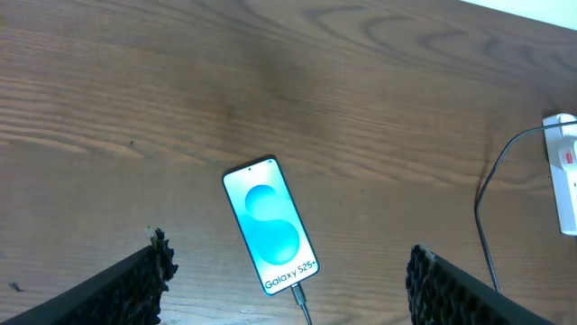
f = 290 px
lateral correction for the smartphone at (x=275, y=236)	left
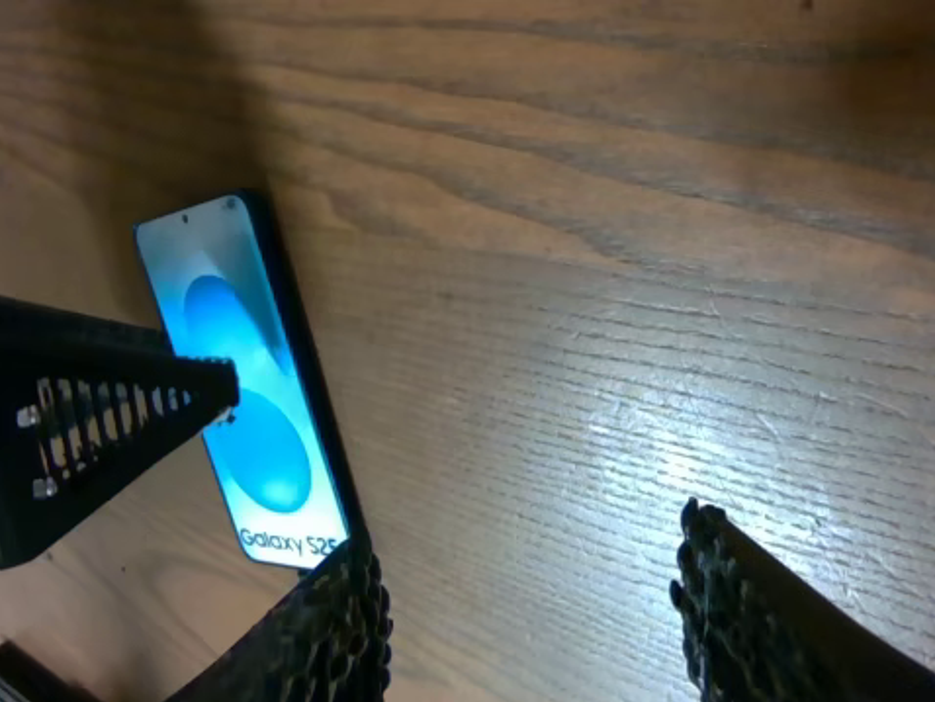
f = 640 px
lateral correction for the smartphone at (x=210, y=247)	left
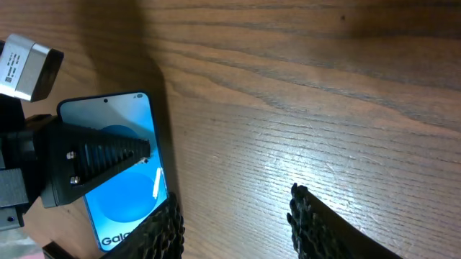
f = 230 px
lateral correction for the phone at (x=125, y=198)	left
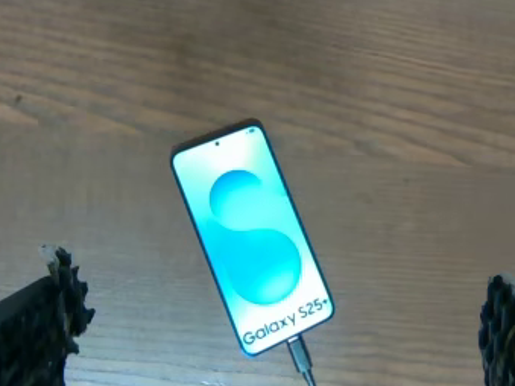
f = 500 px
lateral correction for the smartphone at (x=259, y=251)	left
